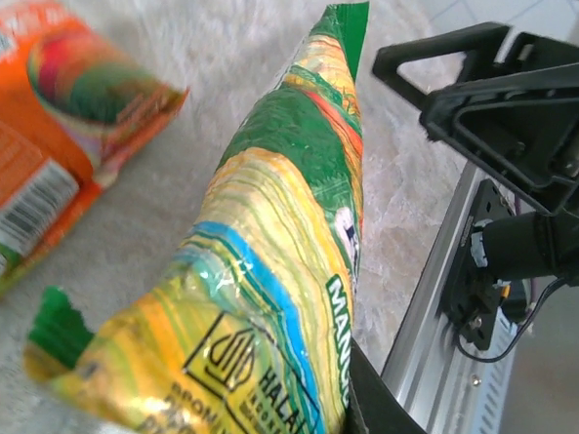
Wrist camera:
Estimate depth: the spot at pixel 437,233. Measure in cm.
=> 36.8
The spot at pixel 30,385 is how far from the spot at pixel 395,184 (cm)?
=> 29.5
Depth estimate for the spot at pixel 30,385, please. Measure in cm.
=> 15.7
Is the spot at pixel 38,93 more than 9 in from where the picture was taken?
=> No.
